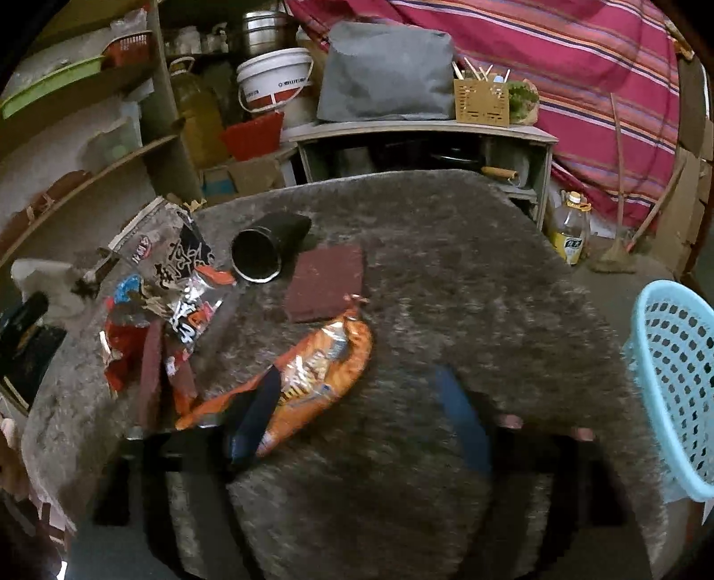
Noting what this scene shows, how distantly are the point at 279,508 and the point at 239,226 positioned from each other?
369 mm

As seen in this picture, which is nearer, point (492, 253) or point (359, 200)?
point (492, 253)

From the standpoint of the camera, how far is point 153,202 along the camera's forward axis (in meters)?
0.198

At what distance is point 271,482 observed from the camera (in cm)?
12.1

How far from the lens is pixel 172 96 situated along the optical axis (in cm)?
53.8

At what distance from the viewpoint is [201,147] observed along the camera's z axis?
75.6 centimetres

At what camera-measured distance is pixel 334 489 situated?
11.6 cm

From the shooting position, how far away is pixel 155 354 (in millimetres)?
159

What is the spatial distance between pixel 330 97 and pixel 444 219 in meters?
0.795

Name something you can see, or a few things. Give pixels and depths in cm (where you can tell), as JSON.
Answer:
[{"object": "blue basket", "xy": [678, 379]}, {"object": "orange snack bag", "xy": [313, 370], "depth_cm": 15.6}, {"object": "fuzzy tabletop", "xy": [446, 267], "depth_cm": 23.5}]

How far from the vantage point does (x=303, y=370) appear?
157 millimetres

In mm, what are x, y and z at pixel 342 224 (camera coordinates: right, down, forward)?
(-19, -84, 328)

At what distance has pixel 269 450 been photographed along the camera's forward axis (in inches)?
5.37

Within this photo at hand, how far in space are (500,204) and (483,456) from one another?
12.91 inches

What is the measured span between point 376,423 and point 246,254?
196 mm

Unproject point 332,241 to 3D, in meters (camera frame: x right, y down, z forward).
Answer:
(-0.028, -0.057, 0.299)

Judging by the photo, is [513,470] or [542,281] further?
[542,281]

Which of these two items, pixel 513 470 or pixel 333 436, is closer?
pixel 513 470
